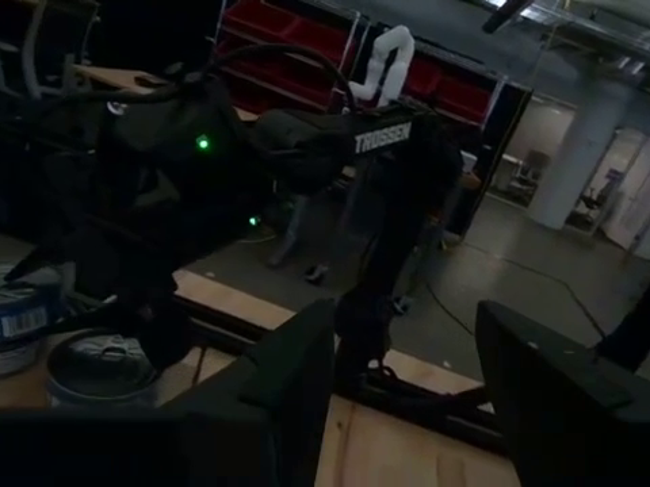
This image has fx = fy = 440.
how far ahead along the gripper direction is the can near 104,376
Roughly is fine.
Something like 19 centimetres.
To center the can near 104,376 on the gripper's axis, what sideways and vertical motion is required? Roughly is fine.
The gripper should go 22 centimetres left and 16 centimetres down.
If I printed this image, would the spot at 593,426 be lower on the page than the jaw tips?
Yes.
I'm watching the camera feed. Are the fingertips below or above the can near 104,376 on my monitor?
The fingertips appear above the can near 104,376 in the picture.
